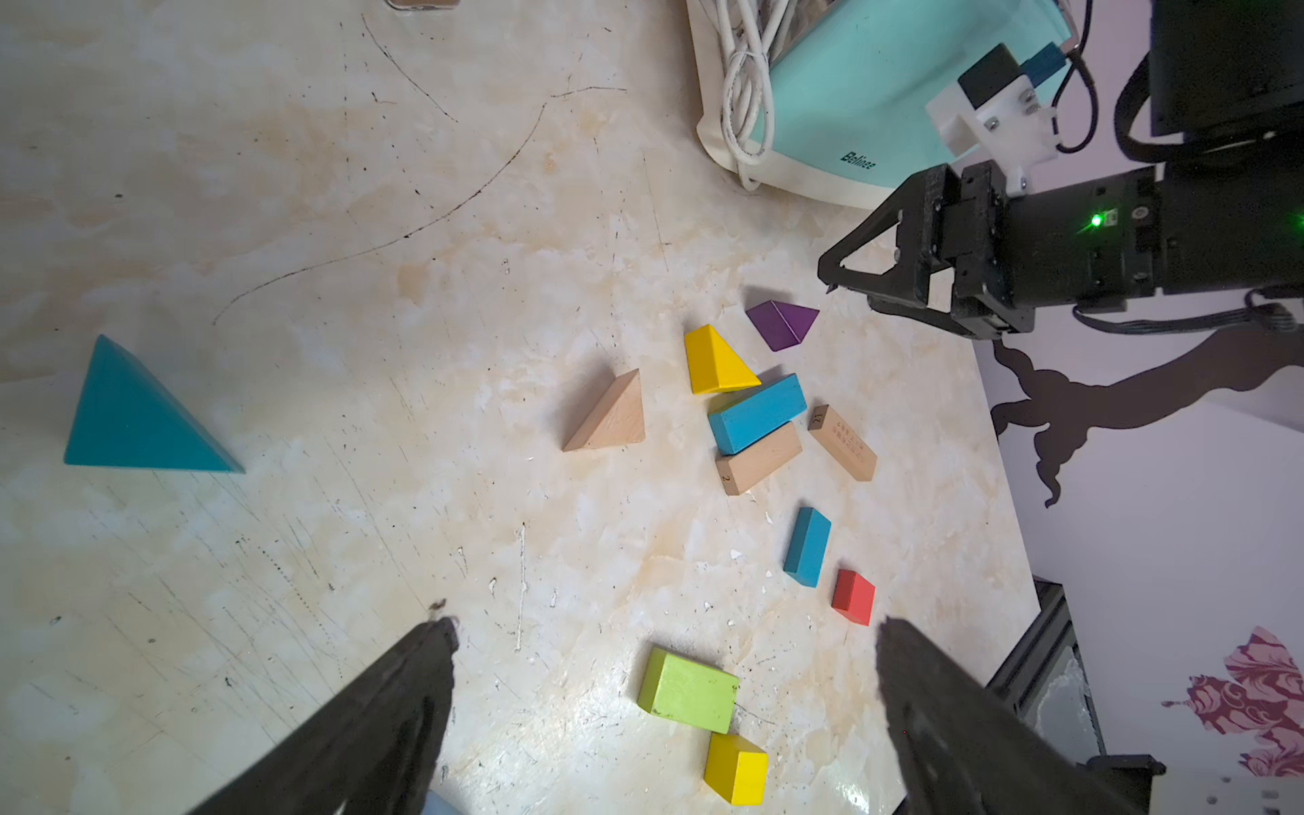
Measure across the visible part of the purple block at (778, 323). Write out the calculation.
Real size ≈ 4.6 cm
Edges: (759, 332), (813, 308)
Size in the image = √((813 − 759)² + (332 − 308)²) = 59 px
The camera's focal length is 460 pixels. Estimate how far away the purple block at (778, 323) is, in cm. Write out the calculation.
Depth = focal length × real size / size in the image = 460 × 4.6 / 59 = 35.9 cm
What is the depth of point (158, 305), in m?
0.18
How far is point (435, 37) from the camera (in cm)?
26.1
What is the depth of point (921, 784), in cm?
8.0
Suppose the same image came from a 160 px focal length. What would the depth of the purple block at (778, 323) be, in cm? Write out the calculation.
Depth = focal length × real size / size in the image = 160 × 4.6 / 59 = 12.5 cm
